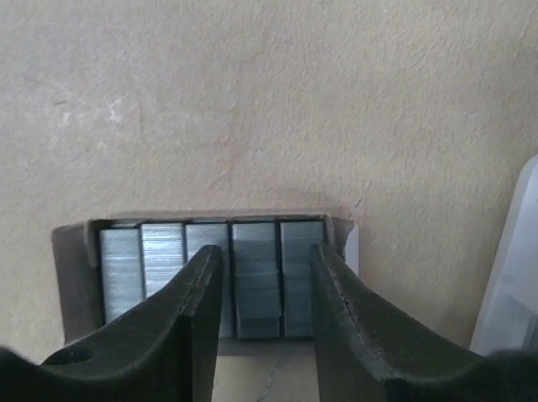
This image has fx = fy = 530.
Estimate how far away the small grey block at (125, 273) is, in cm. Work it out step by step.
Real span ≈ 1.2 cm
Edge pixels: (101, 275), (141, 272)
Span in pixels = √((141 − 101)² + (275 − 272)²) = 40 px
Depth = focal length × real span ÷ span in pixels = 530 × 1.2 ÷ 40 = 15.9 cm
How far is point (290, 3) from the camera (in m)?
0.150
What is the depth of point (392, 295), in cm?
16.1
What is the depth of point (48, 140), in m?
0.157
